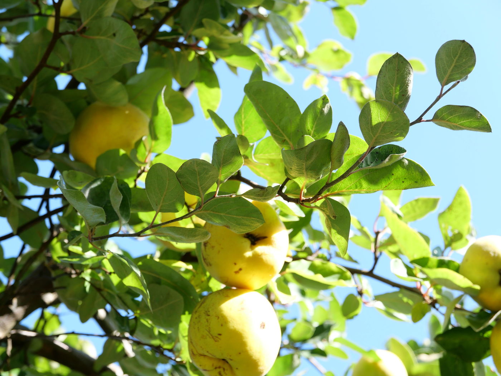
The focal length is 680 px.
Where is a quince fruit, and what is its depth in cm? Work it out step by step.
Pixel: (246, 252)
Opposite edges: (207, 269), (287, 234)
Size in pixels = √((287 − 207)² + (269 − 234)²) = 87 px
Real size ≈ 8.2 cm
Distance = focal length × real size ÷ size in pixels = 680 × 8.2 ÷ 87 = 64.1 cm
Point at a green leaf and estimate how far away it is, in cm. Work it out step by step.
Pixel: (384, 179)
Opposite edges: (328, 190), (426, 173)
Size in pixels = √((426 − 328)² + (190 − 173)²) = 99 px
Real size ≈ 8.0 cm
Distance = focal length × real size ÷ size in pixels = 680 × 8.0 ÷ 99 = 54.9 cm
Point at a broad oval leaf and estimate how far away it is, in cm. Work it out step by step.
Pixel: (232, 214)
Opposite edges: (198, 211), (264, 219)
Size in pixels = √((264 − 198)² + (219 − 211)²) = 66 px
Real size ≈ 5.5 cm
Distance = focal length × real size ÷ size in pixels = 680 × 5.5 ÷ 66 = 56.7 cm
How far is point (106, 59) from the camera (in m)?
0.75
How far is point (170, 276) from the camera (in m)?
0.69
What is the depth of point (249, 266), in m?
0.63
